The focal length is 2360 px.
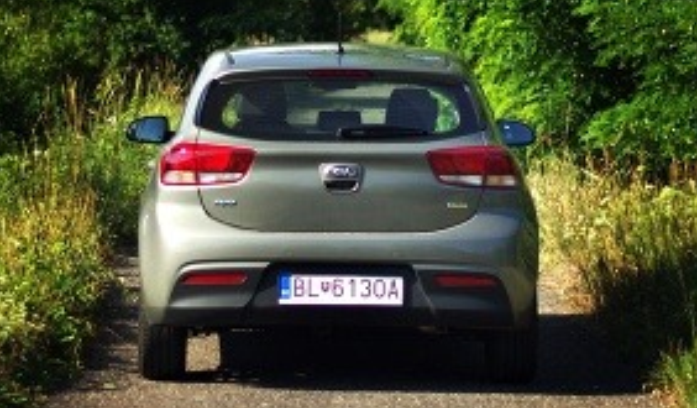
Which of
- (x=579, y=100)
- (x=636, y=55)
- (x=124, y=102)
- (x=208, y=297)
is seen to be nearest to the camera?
(x=208, y=297)

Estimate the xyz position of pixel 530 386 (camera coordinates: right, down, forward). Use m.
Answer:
(0.91, 0.91, 11.80)

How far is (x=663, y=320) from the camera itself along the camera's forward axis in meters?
12.9

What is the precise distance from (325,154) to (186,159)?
0.68 m

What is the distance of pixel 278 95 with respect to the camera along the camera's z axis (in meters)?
11.7

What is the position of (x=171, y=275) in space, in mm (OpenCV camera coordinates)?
(-838, 340, 11195)

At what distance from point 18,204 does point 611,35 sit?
4.56 m

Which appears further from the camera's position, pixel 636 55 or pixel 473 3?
pixel 473 3

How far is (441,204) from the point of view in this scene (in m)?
11.2

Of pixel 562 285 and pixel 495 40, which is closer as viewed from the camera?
pixel 562 285

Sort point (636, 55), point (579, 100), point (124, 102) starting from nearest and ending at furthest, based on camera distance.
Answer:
point (636, 55) → point (579, 100) → point (124, 102)

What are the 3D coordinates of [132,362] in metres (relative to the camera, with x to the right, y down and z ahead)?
(-1.14, 0.84, 12.48)

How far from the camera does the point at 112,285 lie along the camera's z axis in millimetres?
15817

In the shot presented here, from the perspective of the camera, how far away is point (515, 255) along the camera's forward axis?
11.2 metres

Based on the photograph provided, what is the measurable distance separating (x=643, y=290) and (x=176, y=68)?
28.3 metres

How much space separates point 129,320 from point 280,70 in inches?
124

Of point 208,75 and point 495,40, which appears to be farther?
point 495,40

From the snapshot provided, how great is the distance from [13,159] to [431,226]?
23.2 ft

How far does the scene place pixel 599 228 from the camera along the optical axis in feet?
52.7

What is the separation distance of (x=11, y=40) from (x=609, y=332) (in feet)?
47.7

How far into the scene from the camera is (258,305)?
11.1 m

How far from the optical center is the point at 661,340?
12480 mm

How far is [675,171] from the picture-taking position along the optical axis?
57.0 feet
